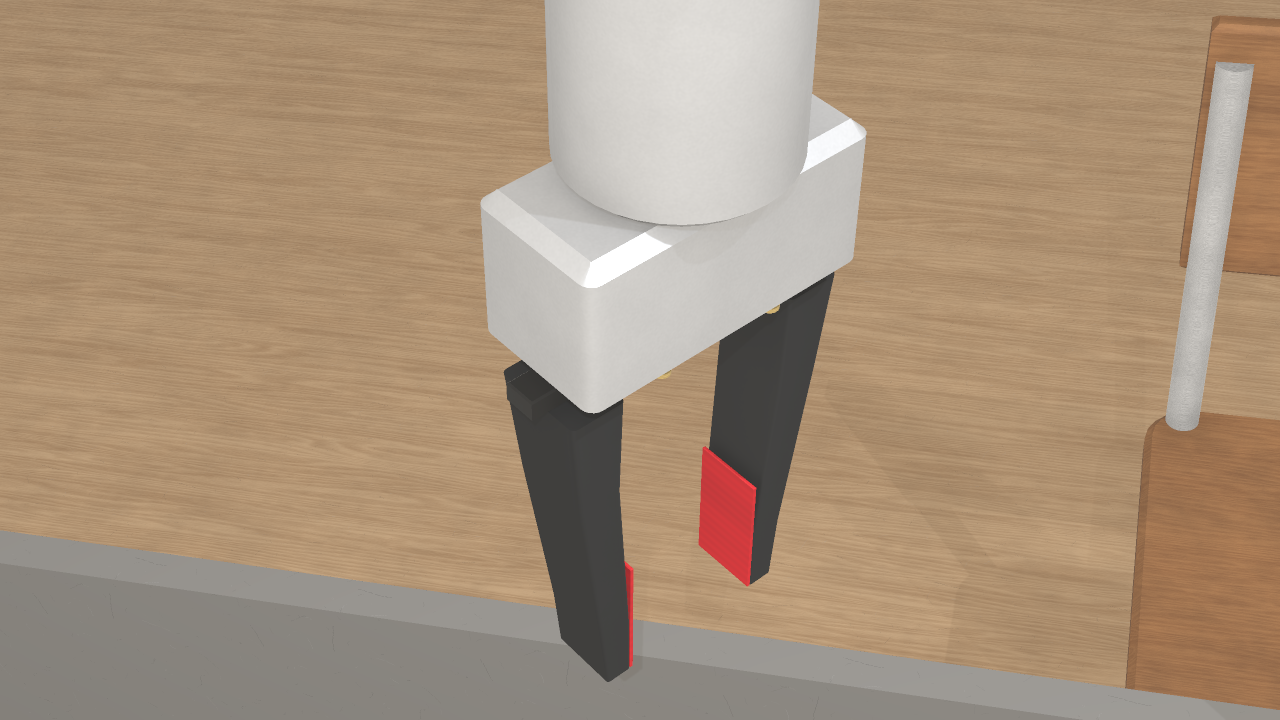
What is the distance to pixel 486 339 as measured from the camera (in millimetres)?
2612

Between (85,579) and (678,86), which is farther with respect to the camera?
(85,579)

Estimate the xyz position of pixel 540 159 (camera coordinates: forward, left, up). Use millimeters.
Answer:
(2930, 147, 295)

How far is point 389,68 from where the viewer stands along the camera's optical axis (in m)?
3.156

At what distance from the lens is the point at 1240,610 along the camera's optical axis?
5.101ft

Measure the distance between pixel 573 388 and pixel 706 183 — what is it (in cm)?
5.8

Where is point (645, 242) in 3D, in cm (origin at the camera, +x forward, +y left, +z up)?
(41.7, -0.1, 2.5)

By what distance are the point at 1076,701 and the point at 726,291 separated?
0.436 metres

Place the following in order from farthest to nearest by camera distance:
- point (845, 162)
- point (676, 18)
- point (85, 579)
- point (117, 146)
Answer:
1. point (117, 146)
2. point (85, 579)
3. point (845, 162)
4. point (676, 18)

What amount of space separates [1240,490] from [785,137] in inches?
52.76

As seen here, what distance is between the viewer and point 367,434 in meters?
2.480

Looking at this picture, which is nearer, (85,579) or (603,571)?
(603,571)

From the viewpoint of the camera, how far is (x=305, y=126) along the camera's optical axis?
3.040 m

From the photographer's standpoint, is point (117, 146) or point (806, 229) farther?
point (117, 146)

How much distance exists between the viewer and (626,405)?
2.492 meters

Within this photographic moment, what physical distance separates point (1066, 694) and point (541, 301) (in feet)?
1.527

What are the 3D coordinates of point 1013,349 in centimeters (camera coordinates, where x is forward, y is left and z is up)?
(252.9, -47.5, 1.3)

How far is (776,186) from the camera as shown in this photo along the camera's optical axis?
0.419 meters

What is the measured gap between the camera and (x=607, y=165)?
1.344 ft

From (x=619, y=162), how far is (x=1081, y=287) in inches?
90.06

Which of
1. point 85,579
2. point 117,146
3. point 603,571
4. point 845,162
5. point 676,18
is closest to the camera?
point 676,18

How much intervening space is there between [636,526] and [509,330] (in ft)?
6.201

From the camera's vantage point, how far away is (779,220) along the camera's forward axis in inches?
17.43
